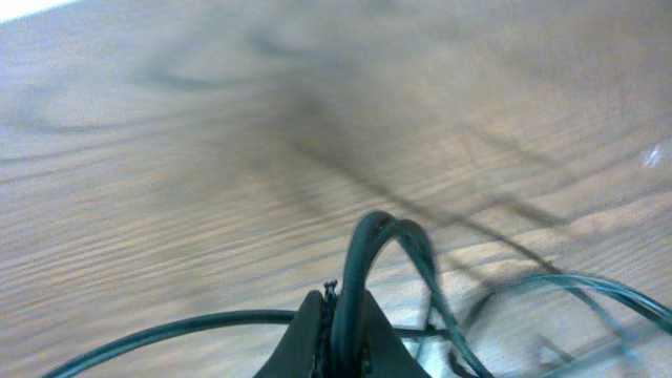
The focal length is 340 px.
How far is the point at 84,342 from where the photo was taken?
0.792ft

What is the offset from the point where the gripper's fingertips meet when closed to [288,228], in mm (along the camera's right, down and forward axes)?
(-37, -4, 162)

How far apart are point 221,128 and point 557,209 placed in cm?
27.0

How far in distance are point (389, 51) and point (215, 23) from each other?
0.150 metres

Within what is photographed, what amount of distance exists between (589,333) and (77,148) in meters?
0.413

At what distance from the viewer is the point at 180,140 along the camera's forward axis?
0.270 meters

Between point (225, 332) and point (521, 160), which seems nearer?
point (225, 332)

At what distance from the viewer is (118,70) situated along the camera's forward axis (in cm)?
28.1

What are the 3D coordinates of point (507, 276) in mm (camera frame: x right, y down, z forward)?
(125, 65, 251)

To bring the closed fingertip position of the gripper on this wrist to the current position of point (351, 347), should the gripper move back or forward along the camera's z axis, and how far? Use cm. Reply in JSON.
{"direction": "back", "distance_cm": 2.6}

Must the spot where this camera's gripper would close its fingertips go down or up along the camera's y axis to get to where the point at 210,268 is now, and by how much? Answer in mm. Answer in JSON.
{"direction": "down", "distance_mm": 25}

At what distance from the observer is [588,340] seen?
24.2 centimetres

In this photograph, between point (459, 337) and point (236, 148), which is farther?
point (236, 148)

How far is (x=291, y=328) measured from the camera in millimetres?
70

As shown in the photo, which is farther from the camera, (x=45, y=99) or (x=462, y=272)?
(x=45, y=99)

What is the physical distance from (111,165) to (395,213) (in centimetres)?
22.5

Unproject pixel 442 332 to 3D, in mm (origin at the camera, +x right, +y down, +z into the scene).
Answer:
(74, 102, 243)

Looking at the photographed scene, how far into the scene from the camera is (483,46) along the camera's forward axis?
0.939 feet

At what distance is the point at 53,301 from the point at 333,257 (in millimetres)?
208

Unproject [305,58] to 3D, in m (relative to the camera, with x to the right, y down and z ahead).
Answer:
(-0.028, -0.109, 0.284)

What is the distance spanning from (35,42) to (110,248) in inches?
7.56

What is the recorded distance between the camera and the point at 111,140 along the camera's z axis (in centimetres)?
27.0

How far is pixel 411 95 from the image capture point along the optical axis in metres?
0.278

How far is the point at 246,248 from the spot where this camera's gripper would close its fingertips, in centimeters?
17.3

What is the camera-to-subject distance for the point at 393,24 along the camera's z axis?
290 mm
